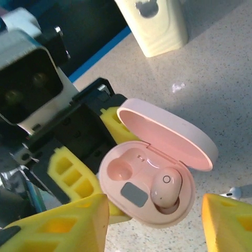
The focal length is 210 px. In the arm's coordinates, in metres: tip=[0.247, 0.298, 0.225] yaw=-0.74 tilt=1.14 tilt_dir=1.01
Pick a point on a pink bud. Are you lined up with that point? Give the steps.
Pink bud: at (166, 189)
Spot straight below the gripper: (167, 214)
Offset right in the image ≈ 0.002 m
Offset up in the image ≈ 0.011 m
Image right, in the arm's axes = (cos(yaw), sin(yaw)) = (cos(-0.74), sin(-0.74)) = (0.738, -0.674)
Image up, in the arm's axes = (-sin(yaw), cos(yaw)) = (0.674, 0.738)
Move = offset right × image right + offset up × image up = 0.002 × (0.738, -0.674) + 0.011 × (0.674, 0.738) = (0.009, 0.007) m
Target = tip + move = (0.247, 0.298) + (0.009, 0.007) = (0.256, 0.305) m
Distance to move = √(0.009² + 0.007²) = 0.011 m
Lined up (within 0.02 m)? 0.011 < 0.02, so yes
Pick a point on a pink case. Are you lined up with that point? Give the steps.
Pink case: at (146, 191)
Spot straight below the gripper: (167, 214)
Offset right in the image ≈ -0.009 m
Offset up in the image ≈ 0.012 m
Image right, in the arm's axes = (cos(yaw), sin(yaw)) = (cos(-0.74), sin(-0.74)) = (0.738, -0.674)
Image up, in the arm's axes = (-sin(yaw), cos(yaw)) = (0.674, 0.738)
Move = offset right × image right + offset up × image up = -0.009 × (0.738, -0.674) + 0.012 × (0.674, 0.738) = (0.001, 0.015) m
Target = tip + move = (0.247, 0.298) + (0.001, 0.015) = (0.248, 0.313) m
Distance to move = √(0.001² + 0.015²) = 0.015 m
Lined up (within 0.02 m)? 0.015 < 0.02, so yes
